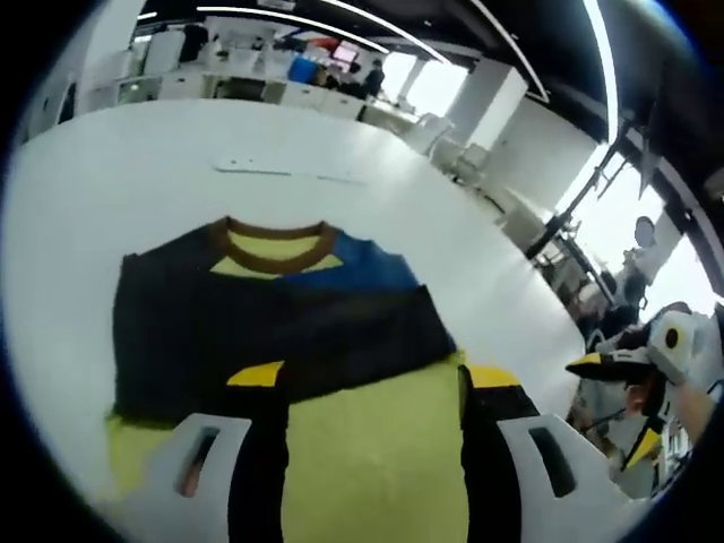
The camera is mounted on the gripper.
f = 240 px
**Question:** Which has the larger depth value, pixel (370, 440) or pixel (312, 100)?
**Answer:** Pixel (312, 100).

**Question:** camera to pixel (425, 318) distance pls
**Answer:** 24.6 cm.

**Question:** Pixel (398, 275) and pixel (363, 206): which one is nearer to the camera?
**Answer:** Pixel (398, 275).

